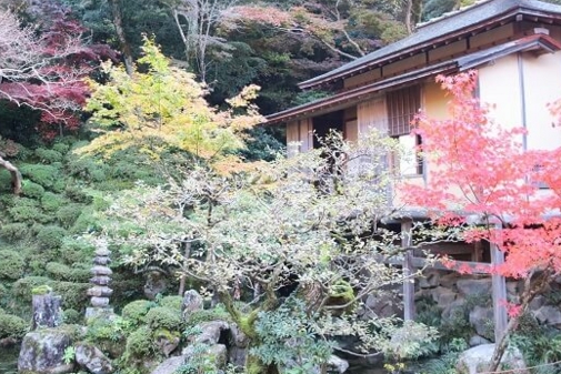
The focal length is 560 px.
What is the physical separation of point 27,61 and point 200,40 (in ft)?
17.4

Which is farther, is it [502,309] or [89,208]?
[89,208]

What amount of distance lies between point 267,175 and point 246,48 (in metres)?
9.93

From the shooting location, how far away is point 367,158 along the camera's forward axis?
11691mm

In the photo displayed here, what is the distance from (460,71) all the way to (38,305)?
369 inches

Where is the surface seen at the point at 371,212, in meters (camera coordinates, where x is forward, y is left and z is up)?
(8.39, -1.35, -0.37)

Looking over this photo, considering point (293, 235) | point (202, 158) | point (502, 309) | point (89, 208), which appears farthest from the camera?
point (89, 208)

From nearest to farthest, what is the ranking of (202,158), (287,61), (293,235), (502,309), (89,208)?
(293,235) → (502,309) → (202,158) → (89,208) → (287,61)

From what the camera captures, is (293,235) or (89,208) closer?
(293,235)

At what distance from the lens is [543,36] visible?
380 inches

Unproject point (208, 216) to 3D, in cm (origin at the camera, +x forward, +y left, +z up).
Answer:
(807, 105, -43)

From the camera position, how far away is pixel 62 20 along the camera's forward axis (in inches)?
702

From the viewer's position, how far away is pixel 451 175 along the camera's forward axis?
7.53 metres

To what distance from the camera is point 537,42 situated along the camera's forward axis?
379 inches

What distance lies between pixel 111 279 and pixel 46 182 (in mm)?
5354

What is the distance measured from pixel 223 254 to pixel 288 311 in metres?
1.25

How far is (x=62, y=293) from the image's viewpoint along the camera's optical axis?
13.1m

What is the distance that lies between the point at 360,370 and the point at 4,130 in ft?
49.2

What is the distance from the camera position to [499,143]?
737cm

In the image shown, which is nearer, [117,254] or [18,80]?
[117,254]

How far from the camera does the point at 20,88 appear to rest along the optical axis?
53.7 feet

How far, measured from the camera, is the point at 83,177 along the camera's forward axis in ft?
57.6

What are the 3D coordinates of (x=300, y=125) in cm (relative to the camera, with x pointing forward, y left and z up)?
(1520, -54, 168)
